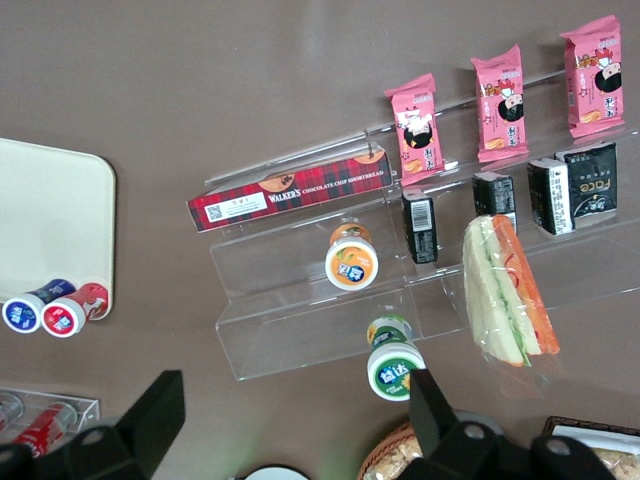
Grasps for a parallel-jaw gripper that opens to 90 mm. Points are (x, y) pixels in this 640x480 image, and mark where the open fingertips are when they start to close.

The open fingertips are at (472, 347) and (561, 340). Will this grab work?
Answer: Yes

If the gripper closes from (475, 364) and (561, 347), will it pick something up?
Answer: Yes

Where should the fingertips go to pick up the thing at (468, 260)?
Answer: [[465, 339], [567, 320]]

